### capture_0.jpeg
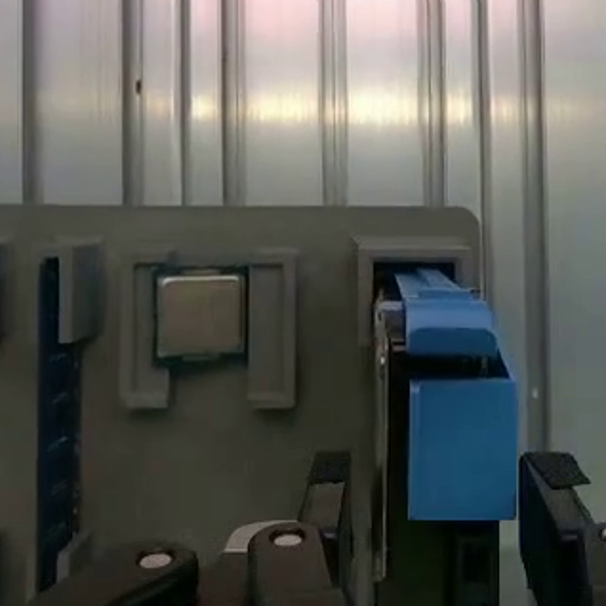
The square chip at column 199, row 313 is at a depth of 11.1 inches.
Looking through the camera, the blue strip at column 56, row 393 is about 10.7 inches away.
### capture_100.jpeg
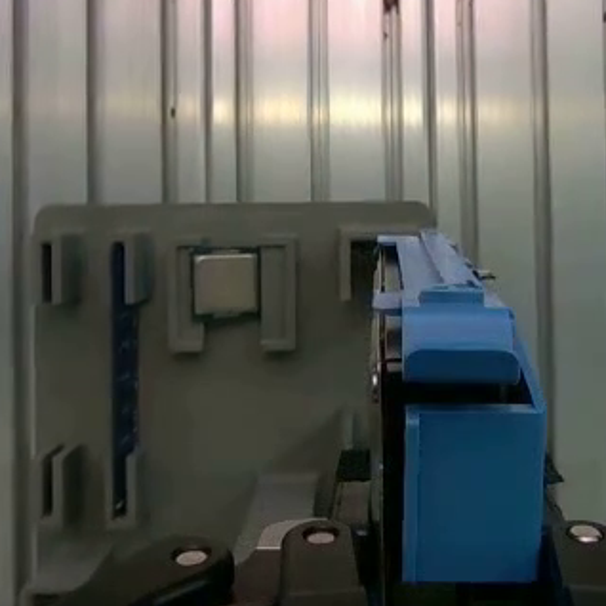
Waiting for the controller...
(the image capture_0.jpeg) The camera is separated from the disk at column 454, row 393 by 5.6 inches.
